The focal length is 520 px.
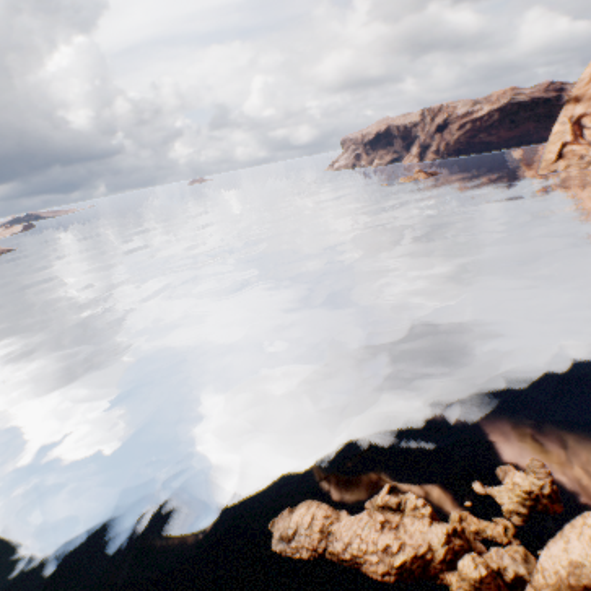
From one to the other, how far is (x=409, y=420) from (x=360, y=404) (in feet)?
8.86

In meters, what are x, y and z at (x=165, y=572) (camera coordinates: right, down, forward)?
(-4.31, 8.99, 16.72)

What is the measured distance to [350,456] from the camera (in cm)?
2152

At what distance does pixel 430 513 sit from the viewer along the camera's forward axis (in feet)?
55.4

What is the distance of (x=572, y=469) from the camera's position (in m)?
19.3

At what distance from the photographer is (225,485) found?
20670mm

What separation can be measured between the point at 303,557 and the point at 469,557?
5001 mm

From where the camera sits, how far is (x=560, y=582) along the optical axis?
1338 cm

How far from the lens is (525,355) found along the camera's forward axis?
28024 millimetres

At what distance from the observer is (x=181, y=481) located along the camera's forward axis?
21.4m

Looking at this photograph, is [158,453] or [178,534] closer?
[178,534]

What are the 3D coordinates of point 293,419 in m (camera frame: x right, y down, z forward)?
(-0.23, 5.88, 25.09)

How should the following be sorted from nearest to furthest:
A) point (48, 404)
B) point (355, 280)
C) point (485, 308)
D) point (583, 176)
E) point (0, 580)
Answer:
point (0, 580) → point (48, 404) → point (485, 308) → point (355, 280) → point (583, 176)

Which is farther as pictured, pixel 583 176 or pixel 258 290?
pixel 583 176

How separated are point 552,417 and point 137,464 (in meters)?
17.5

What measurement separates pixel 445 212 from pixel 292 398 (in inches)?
2014

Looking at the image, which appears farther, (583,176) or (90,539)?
(583,176)

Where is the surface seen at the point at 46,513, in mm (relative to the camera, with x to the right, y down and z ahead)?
(-10240, 8937, 20382)

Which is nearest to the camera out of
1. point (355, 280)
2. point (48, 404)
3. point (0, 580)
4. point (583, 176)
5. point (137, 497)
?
point (0, 580)

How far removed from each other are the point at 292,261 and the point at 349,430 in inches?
1449

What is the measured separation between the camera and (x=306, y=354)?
32456 millimetres

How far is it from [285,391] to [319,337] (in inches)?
292

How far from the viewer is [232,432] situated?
24.6 metres
